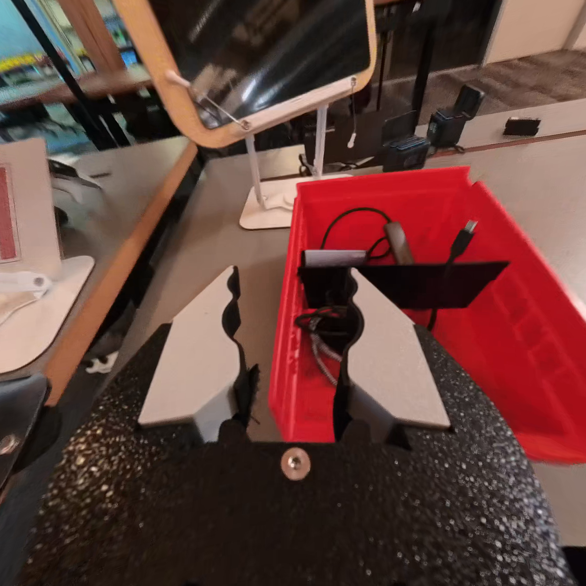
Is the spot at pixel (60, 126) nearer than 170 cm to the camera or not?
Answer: no
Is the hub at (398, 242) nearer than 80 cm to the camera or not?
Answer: yes
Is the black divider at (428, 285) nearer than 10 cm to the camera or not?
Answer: no
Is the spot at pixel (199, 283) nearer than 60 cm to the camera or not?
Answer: yes
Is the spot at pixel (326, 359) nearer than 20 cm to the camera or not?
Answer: no
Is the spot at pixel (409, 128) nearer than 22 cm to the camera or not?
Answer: no
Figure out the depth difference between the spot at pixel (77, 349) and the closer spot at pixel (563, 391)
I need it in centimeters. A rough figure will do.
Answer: 10
